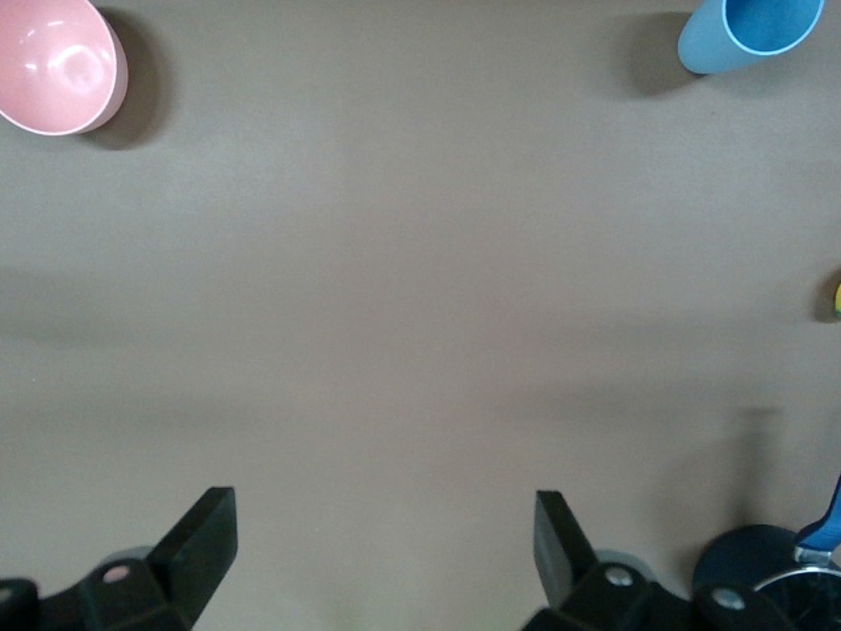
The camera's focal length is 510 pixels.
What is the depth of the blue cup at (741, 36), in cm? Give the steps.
Real size ≈ 10.1 cm
Edges: (680, 36), (804, 36)
Size in pixels = 804 - 680 = 124 px
Distance from the camera = focal length · real size / size in pixels = 510 · 10.1 / 124 = 41.5 cm
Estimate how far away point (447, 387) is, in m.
0.574
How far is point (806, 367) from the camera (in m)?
0.559
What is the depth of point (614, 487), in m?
0.594
